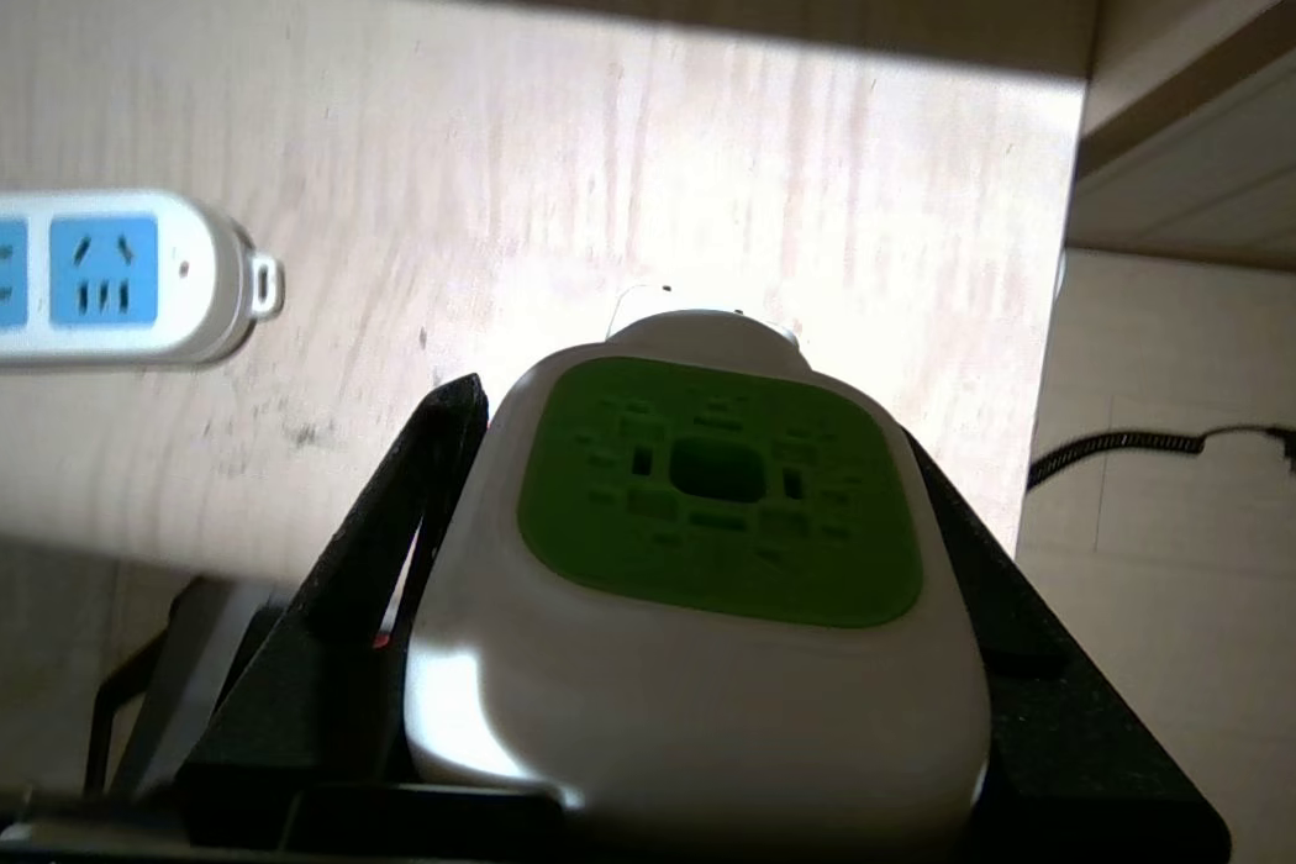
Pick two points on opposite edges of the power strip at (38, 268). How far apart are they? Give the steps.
True span ≈ 5.2 cm
Edge pixels: (38, 193), (38, 363)
Span in the image = 363 - 193 = 170 px
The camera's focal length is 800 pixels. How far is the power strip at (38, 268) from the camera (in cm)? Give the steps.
Distance from the camera = focal length * true span / span in the image = 800 * 5.2 / 170 = 24.5 cm
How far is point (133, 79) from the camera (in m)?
0.269
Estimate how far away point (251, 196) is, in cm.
26.5
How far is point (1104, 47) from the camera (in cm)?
25.0
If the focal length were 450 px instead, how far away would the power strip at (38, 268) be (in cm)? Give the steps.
Distance from the camera = focal length * true span / span in the image = 450 * 5.2 / 170 = 13.8 cm
